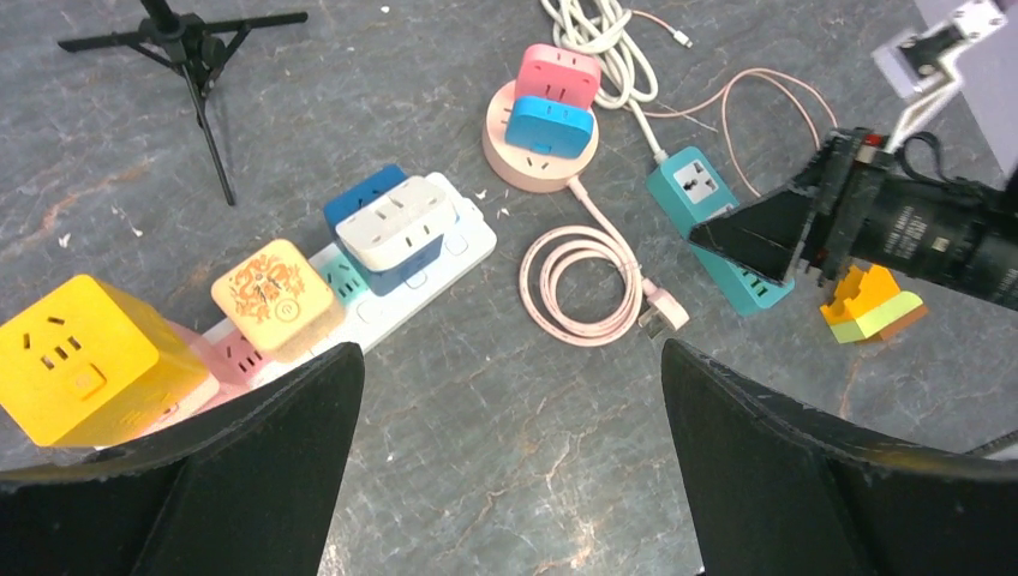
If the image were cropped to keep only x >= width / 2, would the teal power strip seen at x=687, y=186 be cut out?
no
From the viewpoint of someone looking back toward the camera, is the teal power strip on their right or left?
left
